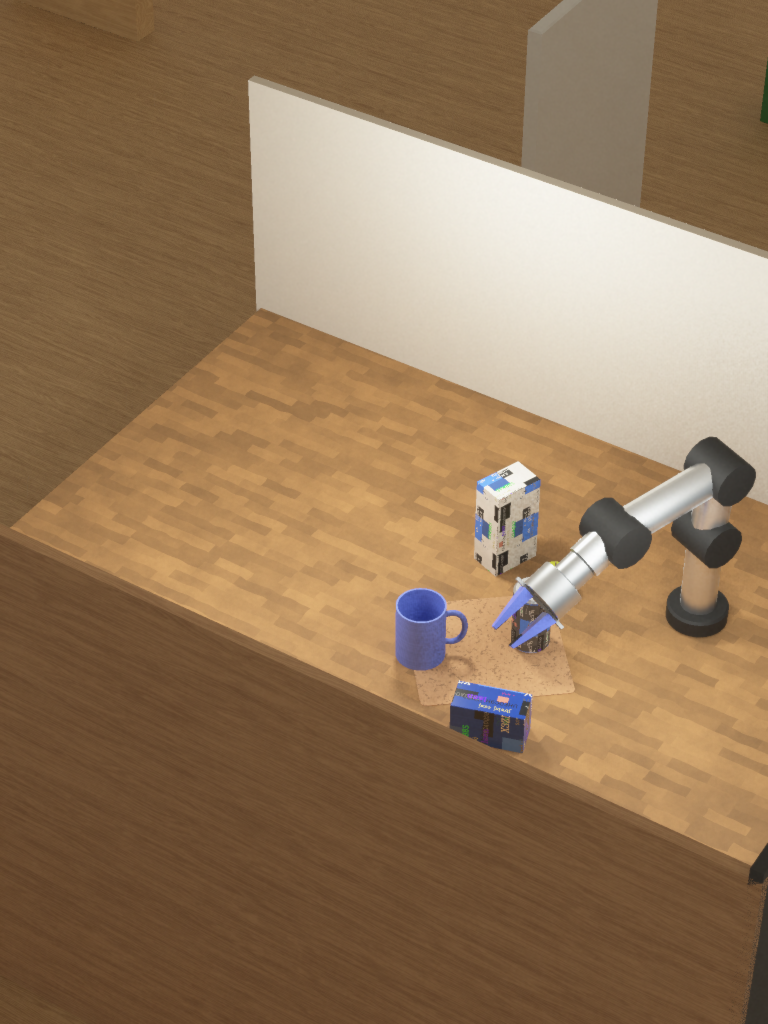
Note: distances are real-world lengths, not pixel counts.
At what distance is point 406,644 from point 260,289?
1.057m

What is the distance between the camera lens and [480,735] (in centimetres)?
395.7

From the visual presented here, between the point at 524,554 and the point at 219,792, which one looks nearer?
the point at 219,792

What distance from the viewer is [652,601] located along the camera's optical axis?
4.233m

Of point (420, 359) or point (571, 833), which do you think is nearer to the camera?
point (571, 833)

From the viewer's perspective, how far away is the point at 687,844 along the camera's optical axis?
321.6cm

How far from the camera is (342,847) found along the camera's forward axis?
364.3 cm

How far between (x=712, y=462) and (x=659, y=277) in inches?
17.73

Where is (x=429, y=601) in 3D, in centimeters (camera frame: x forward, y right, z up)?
(410.4, 7.6, -15.0)

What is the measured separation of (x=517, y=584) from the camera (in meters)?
4.082

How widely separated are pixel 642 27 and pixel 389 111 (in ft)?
4.426

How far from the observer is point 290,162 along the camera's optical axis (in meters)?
4.603

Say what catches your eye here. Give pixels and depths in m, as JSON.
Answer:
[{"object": "mug", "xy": [423, 629], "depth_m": 4.038}]

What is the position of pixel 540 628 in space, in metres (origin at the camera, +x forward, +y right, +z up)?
(3.898, 0.249, -0.186)

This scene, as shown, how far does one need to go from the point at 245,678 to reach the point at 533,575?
0.591 m

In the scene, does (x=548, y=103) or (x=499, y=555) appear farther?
(x=548, y=103)

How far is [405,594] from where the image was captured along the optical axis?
13.398 ft

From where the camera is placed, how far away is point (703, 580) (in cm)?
410.4
